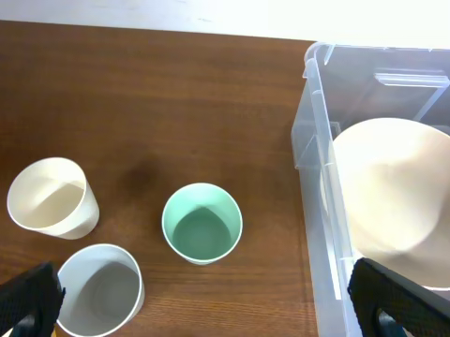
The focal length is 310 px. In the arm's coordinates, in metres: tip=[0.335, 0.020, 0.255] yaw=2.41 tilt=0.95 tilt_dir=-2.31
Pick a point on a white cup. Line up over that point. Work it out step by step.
White cup: pixel (52, 205)
Spot straight below the gripper: (202, 315)
Offset right in the image ≈ -0.170 m
Offset up in the image ≈ 0.109 m
Image right, in the arm's axes = (cos(yaw), sin(yaw)) = (cos(2.41), sin(2.41)) = (-0.744, 0.668)
Image up, in the arm's axes = (-sin(yaw), cos(yaw)) = (-0.668, -0.744)
Move = offset right × image right + offset up × image up = -0.170 × (-0.744, 0.668) + 0.109 × (-0.668, -0.744) = (0.054, -0.195) m
Goal = tip + move = (0.335, 0.020) + (0.054, -0.195) = (0.389, -0.175) m
Length of the move = √(0.054² + (-0.195)²) = 0.202 m
Lined up to begin with (within 0.02 m)? 0.202 ≥ 0.02, so no
